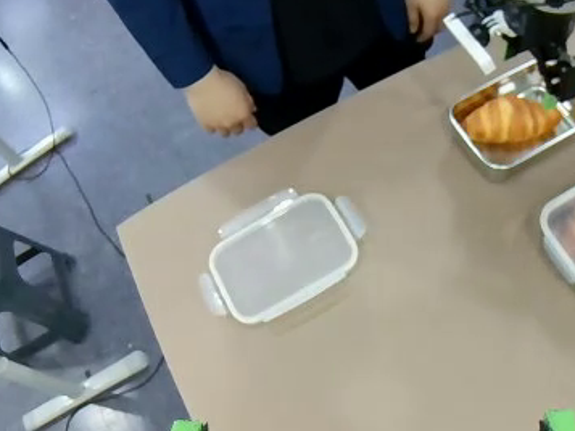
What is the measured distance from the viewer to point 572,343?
2.099 ft

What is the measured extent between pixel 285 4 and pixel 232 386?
20.00 inches

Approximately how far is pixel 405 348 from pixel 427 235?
0.153m

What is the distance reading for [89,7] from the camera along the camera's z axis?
8.305 ft

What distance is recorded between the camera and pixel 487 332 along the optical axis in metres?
0.673

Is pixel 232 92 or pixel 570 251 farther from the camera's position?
pixel 232 92

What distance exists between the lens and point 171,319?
780mm

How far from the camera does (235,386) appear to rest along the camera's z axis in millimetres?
720

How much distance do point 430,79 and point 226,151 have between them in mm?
1187

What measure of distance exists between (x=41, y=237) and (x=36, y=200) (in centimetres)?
16.7

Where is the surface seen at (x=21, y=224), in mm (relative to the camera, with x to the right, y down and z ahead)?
(-1007, 16, 2061)

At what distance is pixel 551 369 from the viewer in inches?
24.96

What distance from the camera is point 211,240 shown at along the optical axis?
0.816 meters

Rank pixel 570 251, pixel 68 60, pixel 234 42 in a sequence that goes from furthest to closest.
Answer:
pixel 68 60
pixel 234 42
pixel 570 251

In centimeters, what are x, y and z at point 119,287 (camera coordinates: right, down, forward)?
(-54.8, 22.3, 184.3)

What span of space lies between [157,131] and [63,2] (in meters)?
1.112

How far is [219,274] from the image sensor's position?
0.783m

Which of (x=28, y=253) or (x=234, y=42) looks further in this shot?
(x=28, y=253)

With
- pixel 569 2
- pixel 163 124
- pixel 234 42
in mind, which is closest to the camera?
pixel 569 2

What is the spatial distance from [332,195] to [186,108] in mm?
1407

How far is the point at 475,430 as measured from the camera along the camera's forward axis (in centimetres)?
62.6

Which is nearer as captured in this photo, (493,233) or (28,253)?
(493,233)

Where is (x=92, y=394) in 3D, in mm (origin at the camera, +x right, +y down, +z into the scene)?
(-600, 522, 1642)
